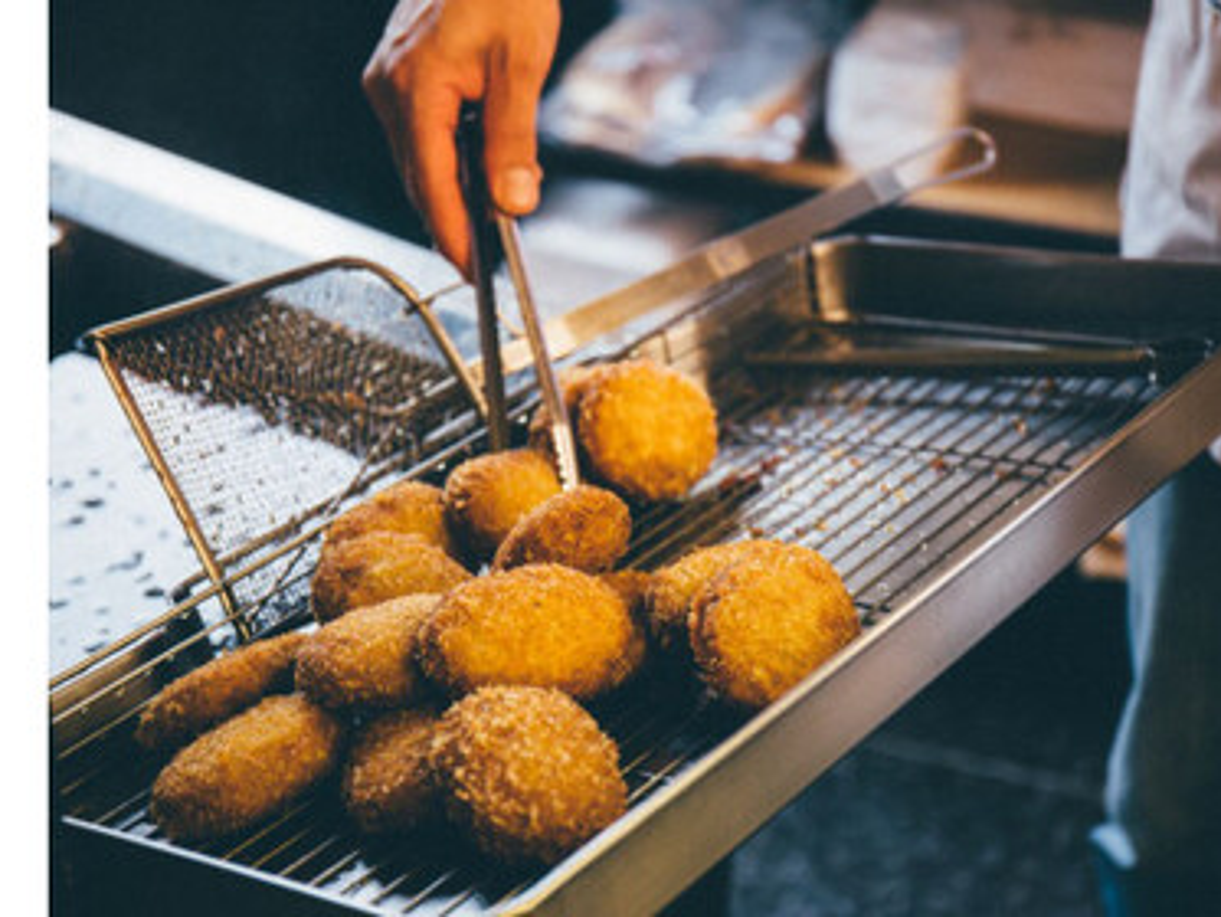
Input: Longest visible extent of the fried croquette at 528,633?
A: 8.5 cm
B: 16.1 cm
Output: A
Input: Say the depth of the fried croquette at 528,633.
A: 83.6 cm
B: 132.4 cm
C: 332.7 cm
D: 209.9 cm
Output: A
